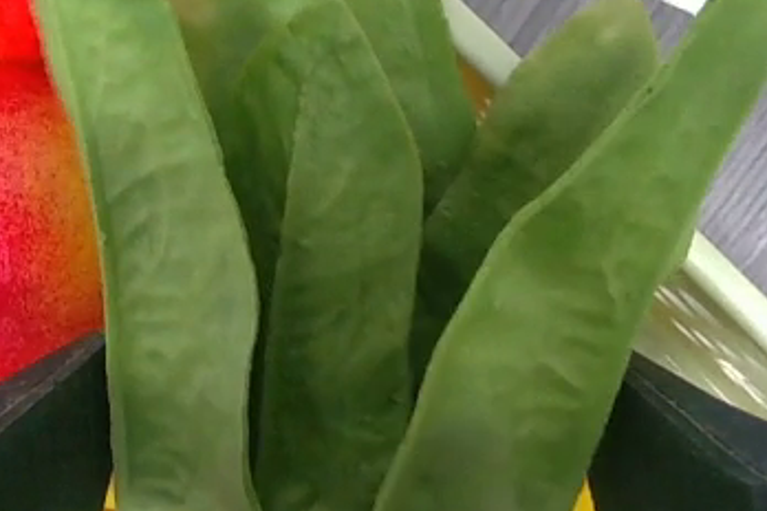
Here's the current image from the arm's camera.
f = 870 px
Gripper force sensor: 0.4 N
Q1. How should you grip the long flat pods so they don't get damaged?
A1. Gently, without bending or crushing them

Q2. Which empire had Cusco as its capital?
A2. The Inca Empire

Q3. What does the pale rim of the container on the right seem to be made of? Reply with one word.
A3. Plastic

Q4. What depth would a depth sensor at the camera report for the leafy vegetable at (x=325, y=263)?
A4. about 4.4 inches

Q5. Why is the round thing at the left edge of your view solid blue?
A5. It isn't blue; it's red with some yellow-orange

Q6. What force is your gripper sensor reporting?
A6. 0.4 N

